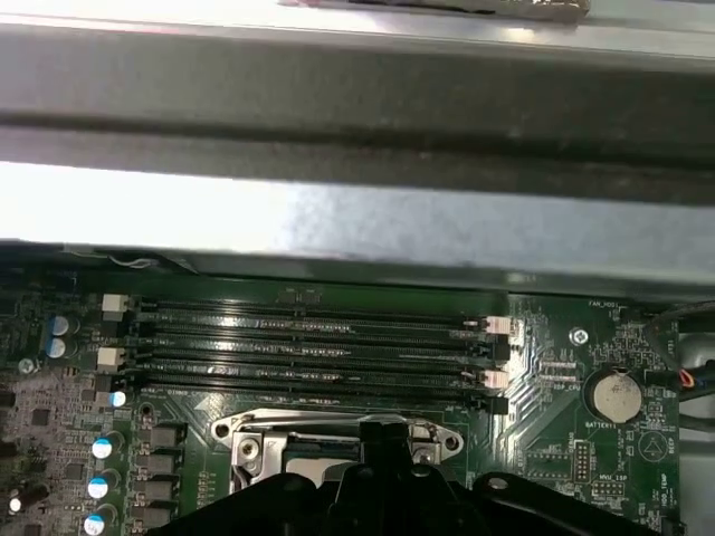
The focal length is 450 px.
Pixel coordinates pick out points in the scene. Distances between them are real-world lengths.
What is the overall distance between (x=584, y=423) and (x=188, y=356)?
167 millimetres

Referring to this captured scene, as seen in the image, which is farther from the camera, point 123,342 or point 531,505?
point 123,342

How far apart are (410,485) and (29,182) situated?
0.340 ft

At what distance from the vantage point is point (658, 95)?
39mm

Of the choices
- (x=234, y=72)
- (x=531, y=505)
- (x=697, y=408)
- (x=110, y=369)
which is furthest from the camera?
(x=697, y=408)

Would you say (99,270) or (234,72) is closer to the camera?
(234,72)

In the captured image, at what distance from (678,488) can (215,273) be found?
0.213m

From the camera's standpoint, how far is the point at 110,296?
167mm

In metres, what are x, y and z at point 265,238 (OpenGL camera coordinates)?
(-0.008, 0.003, -0.038)

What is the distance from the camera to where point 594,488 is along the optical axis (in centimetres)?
18.1

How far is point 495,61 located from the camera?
3.8 centimetres

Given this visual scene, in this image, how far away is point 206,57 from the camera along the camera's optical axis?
0.038 metres

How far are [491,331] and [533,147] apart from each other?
14.1 centimetres

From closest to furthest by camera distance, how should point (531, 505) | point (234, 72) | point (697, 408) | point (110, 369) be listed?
point (234, 72)
point (531, 505)
point (110, 369)
point (697, 408)

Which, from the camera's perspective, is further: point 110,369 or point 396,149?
point 110,369

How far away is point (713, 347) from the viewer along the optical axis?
20.1 centimetres

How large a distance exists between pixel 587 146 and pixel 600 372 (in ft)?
0.574

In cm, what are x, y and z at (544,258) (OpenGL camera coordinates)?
(1.7, 0.1, -3.9)

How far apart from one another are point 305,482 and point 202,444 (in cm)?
9.0

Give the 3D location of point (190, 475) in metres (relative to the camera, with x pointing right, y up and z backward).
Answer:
(-0.067, -0.082, -0.178)

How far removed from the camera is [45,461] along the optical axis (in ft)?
0.583

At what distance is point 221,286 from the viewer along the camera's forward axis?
18.5 centimetres

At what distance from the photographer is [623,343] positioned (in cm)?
18.7
